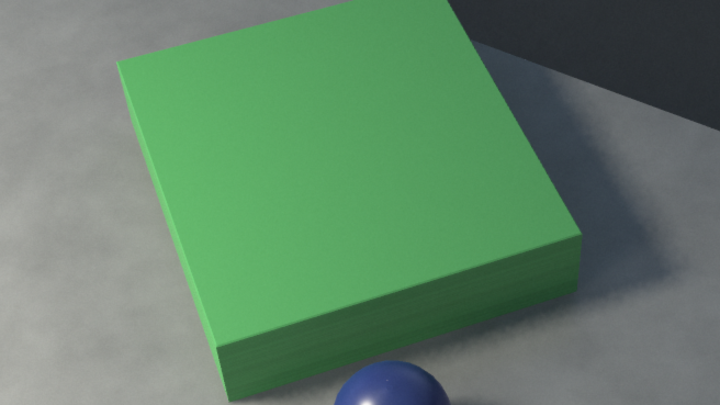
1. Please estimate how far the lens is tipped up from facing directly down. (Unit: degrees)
41 deg
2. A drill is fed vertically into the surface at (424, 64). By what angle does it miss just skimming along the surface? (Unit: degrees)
90 deg
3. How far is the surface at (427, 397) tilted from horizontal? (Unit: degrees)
37 deg
